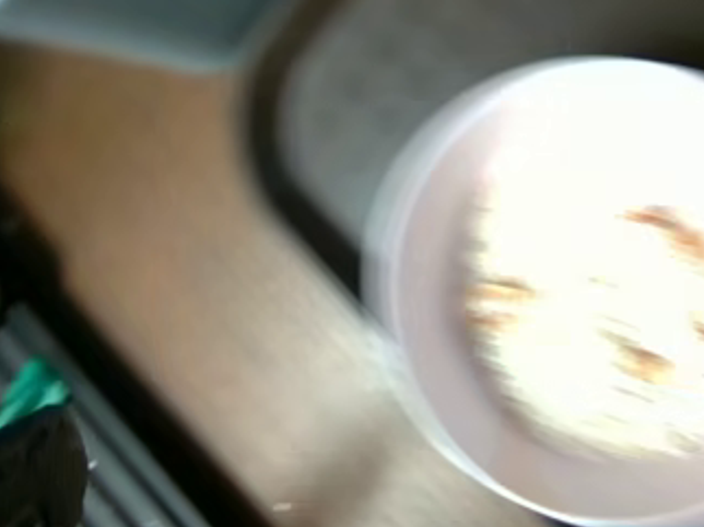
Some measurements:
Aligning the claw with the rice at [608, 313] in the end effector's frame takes 5.3 centimeters to the right and 4.2 centimeters down.
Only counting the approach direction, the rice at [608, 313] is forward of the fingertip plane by 10.4 centimeters.
